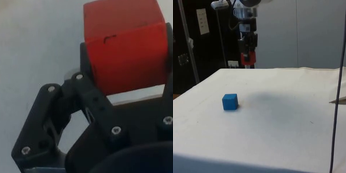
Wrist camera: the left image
What depth does the camera see the spot at pixel (69, 63) at? Roughly is fine. Tell me briefly.
=> The camera is 45 centimeters from the spot at pixel (69, 63).
the camera and the spot at pixel (121, 48) less than 10 centimeters apart?
=> no
I need the actual distance from the red cube seen at (125, 37) to the spot at pixel (69, 63), not the on-screen one. Roughly is fine. Tell me briefly.
=> 26 centimeters or so.
